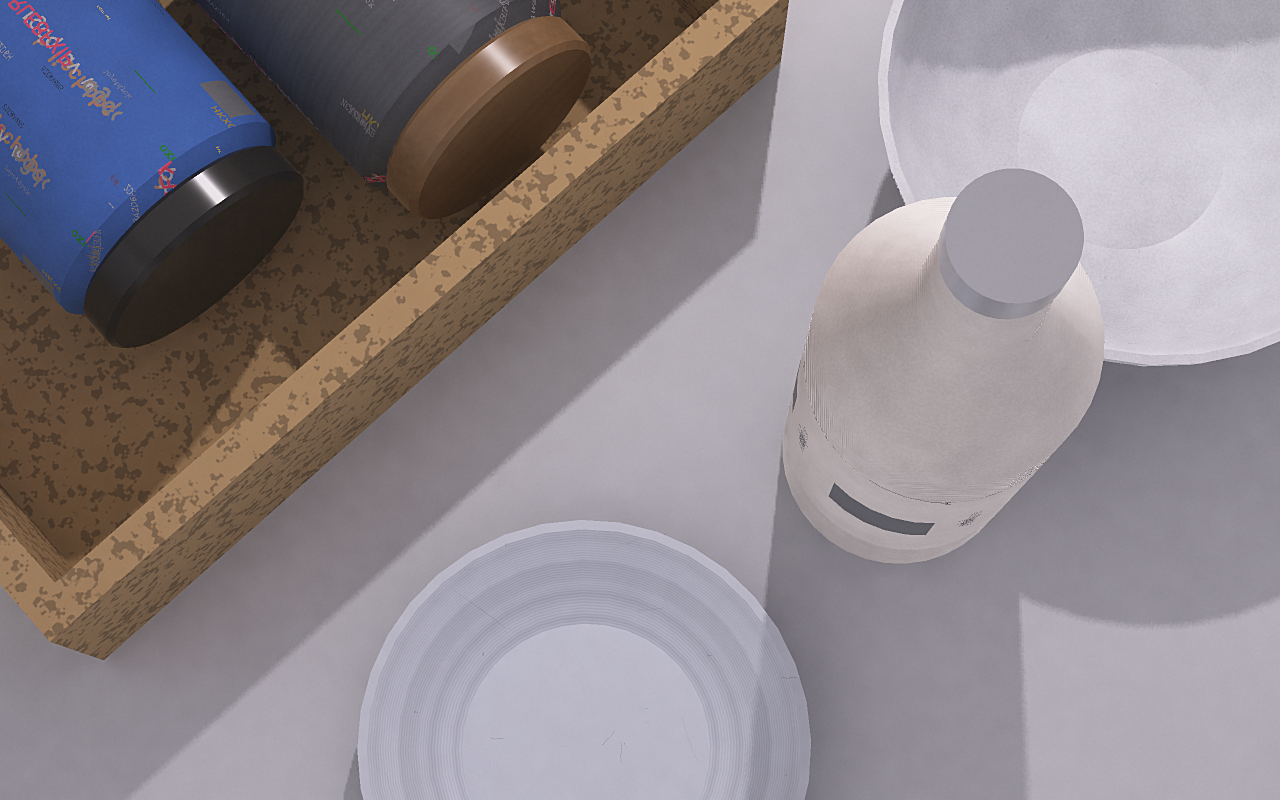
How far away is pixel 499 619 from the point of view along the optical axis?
84.6 centimetres

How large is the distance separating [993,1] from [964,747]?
0.803ft

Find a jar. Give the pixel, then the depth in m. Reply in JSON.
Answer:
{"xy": [131, 166], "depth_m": 0.790}

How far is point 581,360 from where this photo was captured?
87.0 centimetres

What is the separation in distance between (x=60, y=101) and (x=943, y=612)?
32.3 cm

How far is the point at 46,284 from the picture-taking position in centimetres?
81.8

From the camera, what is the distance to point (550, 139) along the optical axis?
0.880m

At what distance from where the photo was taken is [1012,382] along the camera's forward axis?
2.092ft

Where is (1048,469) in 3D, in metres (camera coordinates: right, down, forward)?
(0.134, 0.023, 0.862)

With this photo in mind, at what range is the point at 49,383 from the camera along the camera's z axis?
0.868 meters

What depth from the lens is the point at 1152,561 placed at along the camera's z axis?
856 mm

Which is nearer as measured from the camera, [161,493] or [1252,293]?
[161,493]

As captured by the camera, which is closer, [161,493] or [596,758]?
[161,493]

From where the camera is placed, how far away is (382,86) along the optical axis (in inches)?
31.39

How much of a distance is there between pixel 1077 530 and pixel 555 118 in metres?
0.217

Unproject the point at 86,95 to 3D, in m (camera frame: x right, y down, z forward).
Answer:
(-0.168, -0.092, 0.795)

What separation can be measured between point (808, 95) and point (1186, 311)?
0.477ft
